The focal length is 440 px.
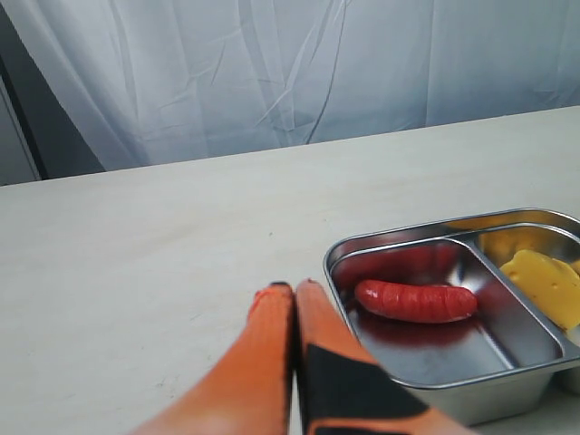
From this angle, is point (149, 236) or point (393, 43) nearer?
point (149, 236)

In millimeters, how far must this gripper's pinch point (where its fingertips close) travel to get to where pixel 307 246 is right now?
346

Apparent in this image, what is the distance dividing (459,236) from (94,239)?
1.250ft

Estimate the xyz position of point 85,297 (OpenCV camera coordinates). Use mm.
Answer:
(-188, 93, 418)

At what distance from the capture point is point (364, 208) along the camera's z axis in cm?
52.1

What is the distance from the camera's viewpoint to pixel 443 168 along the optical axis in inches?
23.59

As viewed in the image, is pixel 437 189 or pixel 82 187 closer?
pixel 437 189

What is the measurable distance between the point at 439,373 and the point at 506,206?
26.0 centimetres

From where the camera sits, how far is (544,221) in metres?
0.385

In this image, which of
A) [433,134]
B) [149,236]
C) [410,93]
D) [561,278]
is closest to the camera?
[561,278]

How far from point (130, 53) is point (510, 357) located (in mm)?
614

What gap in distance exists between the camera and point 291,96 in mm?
741

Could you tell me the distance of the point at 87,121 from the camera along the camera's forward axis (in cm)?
73.5

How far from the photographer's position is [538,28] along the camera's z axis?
0.754 m

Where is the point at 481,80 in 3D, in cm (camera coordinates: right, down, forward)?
(33.8, -20.5, 78.8)

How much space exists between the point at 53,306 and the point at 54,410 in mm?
117

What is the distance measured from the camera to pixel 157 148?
0.743 meters

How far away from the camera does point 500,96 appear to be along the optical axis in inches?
31.83

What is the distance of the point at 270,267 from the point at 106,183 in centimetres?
30.7

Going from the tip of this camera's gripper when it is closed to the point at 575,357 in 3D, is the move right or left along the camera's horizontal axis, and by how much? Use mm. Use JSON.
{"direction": "right", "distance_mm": 159}

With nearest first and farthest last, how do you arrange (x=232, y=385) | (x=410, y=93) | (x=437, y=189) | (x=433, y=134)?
(x=232, y=385) → (x=437, y=189) → (x=433, y=134) → (x=410, y=93)

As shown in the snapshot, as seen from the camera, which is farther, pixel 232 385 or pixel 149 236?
pixel 149 236

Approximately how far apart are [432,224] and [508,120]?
45.6 cm

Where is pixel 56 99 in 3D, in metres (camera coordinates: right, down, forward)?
(-0.364, -0.154, 0.708)

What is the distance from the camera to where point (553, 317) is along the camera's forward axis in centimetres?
34.2

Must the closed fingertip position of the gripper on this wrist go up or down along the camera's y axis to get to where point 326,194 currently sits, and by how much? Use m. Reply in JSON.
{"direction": "up", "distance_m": 0.036}

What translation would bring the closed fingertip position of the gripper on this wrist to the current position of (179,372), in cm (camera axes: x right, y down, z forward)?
(-8.3, 9.9, 21.8)
